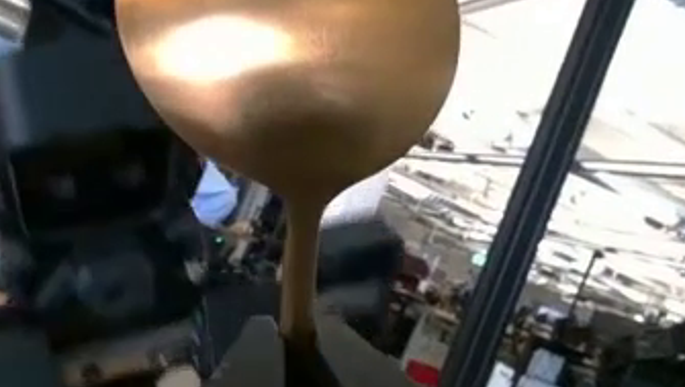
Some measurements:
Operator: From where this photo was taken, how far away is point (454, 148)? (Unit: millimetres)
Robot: Around 4612 mm
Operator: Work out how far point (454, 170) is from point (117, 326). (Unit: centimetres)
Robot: Around 447.2 cm
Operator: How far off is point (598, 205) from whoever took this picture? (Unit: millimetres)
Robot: Around 4630 mm
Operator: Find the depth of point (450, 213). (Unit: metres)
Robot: Around 4.551 m
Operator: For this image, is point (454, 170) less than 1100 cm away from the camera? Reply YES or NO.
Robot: YES
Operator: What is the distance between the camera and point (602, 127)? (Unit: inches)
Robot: Around 162.6 in
